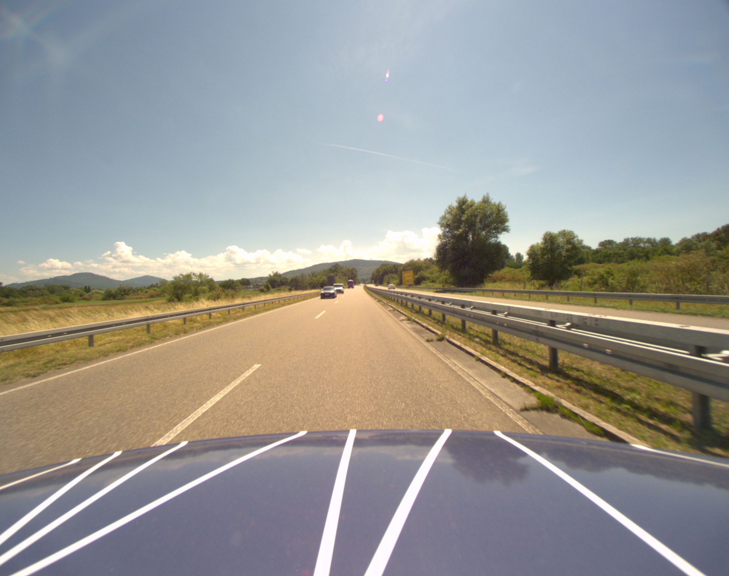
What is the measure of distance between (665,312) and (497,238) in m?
32.5

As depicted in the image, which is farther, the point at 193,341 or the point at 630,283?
the point at 630,283

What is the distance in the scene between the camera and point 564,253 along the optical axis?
50856mm

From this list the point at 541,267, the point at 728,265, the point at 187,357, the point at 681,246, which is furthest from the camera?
the point at 681,246

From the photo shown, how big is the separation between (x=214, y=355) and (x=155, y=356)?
1.61m

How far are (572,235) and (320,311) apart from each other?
5232 centimetres

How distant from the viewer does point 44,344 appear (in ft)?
19.5

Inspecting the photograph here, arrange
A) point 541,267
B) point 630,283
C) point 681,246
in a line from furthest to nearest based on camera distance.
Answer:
1. point 681,246
2. point 541,267
3. point 630,283

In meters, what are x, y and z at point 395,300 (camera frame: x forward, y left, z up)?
(24.77, -2.61, -1.14)

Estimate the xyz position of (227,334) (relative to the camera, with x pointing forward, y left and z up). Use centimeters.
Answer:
(1003, 501, -170)

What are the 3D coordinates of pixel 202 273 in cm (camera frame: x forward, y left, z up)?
(4830, 2855, 244)

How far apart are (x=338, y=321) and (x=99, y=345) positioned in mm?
8472

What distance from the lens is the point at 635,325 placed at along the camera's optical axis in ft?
33.4

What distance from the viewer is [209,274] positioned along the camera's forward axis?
1945 inches

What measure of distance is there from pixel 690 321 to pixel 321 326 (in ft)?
45.1

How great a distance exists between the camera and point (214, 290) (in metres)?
43.7

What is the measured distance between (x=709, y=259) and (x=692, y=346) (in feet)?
70.9

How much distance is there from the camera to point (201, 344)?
8493mm

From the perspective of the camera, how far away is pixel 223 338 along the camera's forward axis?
31.0 ft

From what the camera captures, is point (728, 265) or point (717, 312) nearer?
point (717, 312)

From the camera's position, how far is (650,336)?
328 inches

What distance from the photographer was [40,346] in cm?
587

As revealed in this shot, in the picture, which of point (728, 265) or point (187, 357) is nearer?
point (187, 357)
